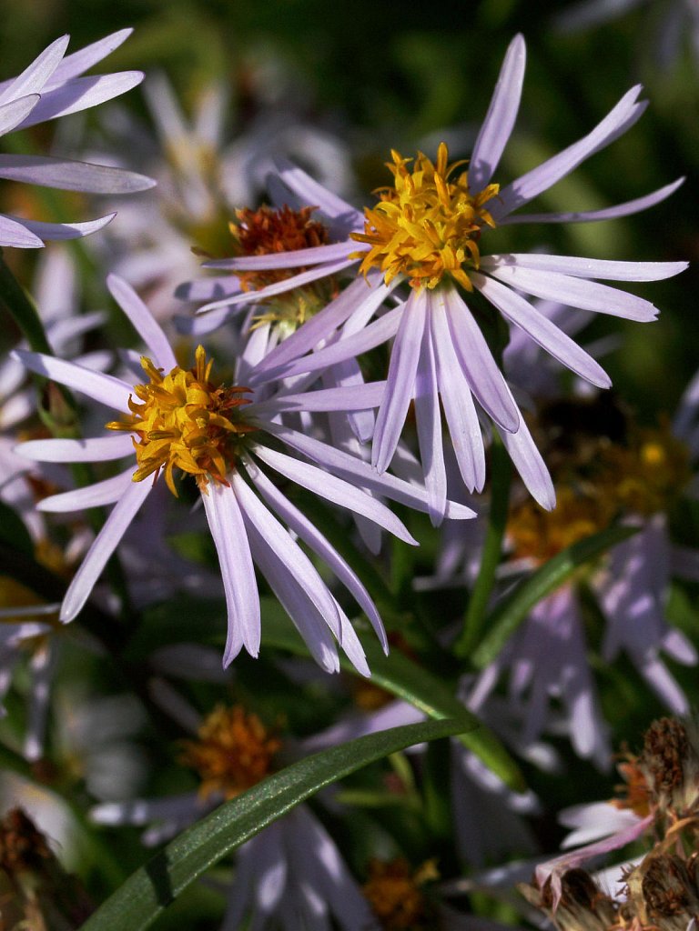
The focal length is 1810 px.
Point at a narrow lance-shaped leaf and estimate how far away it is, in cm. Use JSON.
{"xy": [411, 693], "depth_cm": 13.2}
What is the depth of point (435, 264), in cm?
13.2
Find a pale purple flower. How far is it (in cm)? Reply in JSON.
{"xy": [440, 305], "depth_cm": 13.2}
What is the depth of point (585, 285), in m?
0.129
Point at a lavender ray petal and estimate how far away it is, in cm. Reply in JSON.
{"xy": [430, 423], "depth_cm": 12.7}
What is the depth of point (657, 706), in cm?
17.4
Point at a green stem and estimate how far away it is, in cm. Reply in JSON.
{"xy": [488, 551], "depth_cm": 13.8}
